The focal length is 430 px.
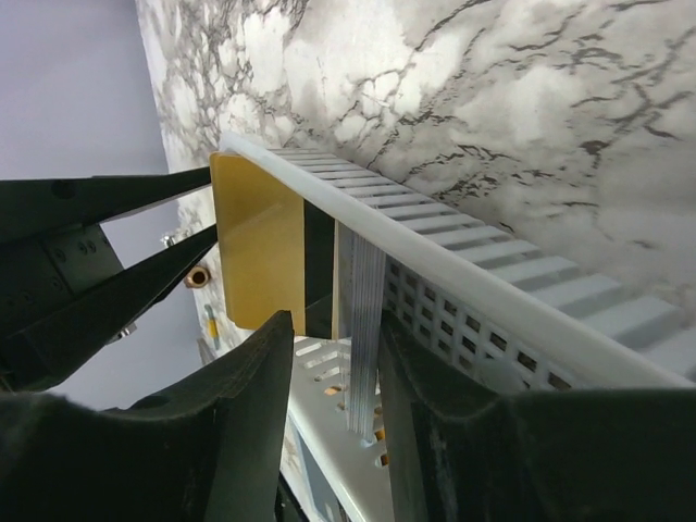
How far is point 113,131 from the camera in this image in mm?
625

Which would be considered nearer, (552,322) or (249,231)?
(552,322)

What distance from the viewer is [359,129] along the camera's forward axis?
16.1 cm

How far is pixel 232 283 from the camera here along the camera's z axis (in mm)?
192

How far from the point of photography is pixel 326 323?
0.196m

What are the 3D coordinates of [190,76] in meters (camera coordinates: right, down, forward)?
(-0.143, -0.167, 0.378)

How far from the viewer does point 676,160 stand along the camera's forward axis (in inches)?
2.94

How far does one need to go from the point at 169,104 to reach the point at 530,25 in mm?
504

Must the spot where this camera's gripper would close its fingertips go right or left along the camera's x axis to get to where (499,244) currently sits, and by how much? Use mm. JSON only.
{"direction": "right", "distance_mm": 41}

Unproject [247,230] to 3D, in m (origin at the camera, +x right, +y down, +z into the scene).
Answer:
(-0.043, -0.014, 0.179)

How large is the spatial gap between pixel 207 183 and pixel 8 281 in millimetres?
87

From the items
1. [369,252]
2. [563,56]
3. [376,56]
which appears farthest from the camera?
[376,56]

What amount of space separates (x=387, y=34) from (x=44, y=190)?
5.23 inches

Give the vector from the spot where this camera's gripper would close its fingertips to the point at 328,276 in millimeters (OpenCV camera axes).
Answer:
(-3, -14, 35)

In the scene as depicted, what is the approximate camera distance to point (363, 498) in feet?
0.451

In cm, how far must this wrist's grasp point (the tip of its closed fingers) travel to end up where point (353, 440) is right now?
4.8

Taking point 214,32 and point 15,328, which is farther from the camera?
point 214,32

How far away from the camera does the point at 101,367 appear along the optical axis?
2.297 ft

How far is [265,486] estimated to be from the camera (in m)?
0.093

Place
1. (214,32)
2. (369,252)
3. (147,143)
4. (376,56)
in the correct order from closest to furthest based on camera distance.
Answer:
(369,252), (376,56), (214,32), (147,143)

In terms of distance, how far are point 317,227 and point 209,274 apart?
0.375 metres

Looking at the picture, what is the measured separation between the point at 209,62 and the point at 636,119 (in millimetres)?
312

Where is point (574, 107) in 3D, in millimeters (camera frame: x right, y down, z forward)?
(47, -33, 88)

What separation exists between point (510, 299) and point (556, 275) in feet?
0.083

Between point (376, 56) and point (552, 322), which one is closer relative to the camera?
point (552, 322)

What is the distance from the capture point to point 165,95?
0.511 meters

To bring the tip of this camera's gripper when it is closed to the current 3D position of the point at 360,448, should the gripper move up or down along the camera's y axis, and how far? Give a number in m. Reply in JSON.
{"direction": "down", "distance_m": 0.048}
